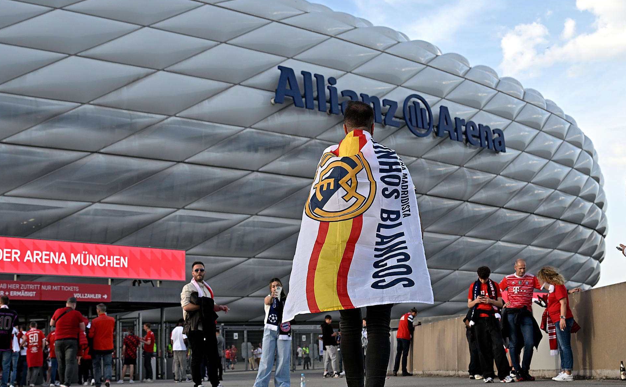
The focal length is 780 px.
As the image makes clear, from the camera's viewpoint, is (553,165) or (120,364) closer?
(120,364)

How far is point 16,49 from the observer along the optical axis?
664 inches

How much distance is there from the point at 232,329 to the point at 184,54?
7.75 metres

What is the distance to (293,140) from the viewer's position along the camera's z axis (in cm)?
2048

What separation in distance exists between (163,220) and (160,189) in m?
0.76

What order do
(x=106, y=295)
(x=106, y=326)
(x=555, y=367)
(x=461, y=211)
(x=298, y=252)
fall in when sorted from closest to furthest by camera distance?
(x=298, y=252), (x=555, y=367), (x=106, y=326), (x=106, y=295), (x=461, y=211)

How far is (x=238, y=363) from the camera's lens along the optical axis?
22.5 metres

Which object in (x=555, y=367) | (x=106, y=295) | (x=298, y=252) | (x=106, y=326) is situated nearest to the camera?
(x=298, y=252)

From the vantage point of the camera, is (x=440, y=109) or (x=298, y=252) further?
(x=440, y=109)

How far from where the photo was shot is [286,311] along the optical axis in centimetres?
332

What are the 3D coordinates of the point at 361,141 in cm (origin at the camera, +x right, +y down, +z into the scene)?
(21, -23, 341)

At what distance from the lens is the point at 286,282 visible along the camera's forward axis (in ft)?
69.5

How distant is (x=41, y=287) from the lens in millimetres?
14576

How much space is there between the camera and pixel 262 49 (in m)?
20.5

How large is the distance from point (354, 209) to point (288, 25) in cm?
1894

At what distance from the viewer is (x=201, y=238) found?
19018mm

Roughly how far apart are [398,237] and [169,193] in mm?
15687

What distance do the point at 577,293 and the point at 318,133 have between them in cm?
1360

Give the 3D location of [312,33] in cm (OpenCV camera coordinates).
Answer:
(-1, -457, 2204)

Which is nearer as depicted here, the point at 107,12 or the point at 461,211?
the point at 107,12

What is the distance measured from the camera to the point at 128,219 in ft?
59.1

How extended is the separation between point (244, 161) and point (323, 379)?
792 centimetres

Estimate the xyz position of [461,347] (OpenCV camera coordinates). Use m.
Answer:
(2.01, 2.08, 10.76)
